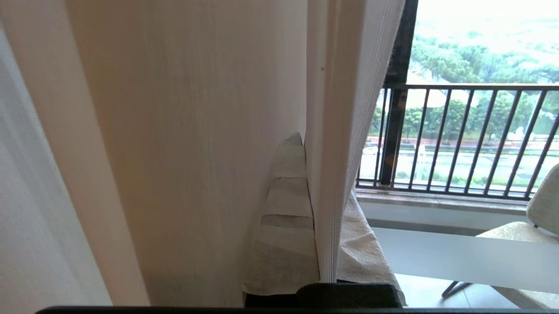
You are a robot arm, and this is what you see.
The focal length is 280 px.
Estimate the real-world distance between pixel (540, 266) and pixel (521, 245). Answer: 0.11 m
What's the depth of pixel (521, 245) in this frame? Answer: 1.28 m
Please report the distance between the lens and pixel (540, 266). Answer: 1.18 m
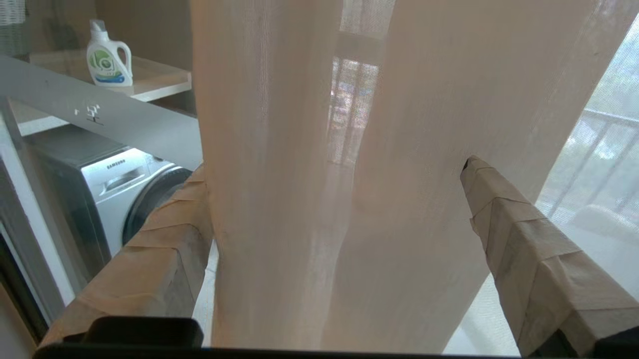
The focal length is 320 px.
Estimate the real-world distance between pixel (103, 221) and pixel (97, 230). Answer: 0.05 m
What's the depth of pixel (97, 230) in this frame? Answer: 1.12 m
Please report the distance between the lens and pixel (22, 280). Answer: 0.86 m
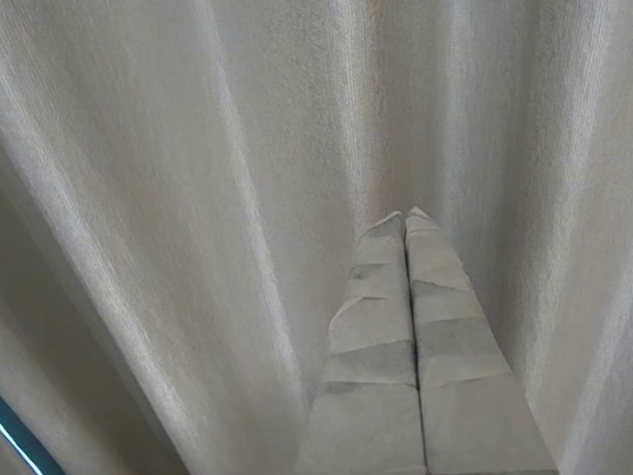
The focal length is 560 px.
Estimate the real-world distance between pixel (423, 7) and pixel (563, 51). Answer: 0.11 m
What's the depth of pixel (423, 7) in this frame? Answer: 0.40 m
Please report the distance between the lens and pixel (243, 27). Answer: 0.41 m
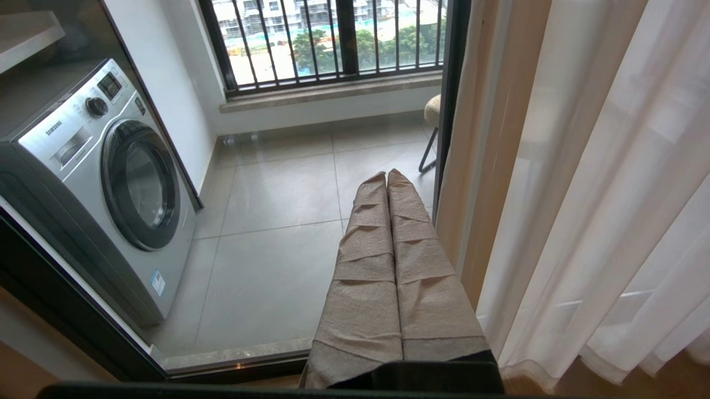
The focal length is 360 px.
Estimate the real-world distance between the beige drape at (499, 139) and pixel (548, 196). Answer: 0.16 m
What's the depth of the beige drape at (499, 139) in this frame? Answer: 0.42 m
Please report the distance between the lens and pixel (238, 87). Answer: 2.05 m
